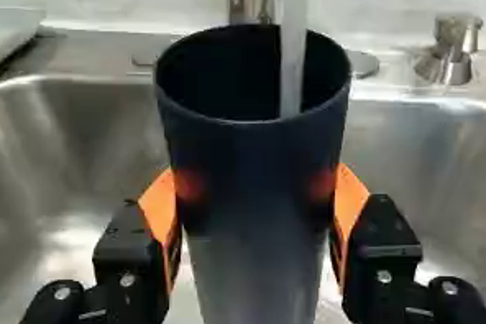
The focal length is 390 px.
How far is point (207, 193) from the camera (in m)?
0.139
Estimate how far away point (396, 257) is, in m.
0.125
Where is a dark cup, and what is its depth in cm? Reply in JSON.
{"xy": [253, 170], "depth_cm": 12.6}
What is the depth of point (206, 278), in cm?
17.3
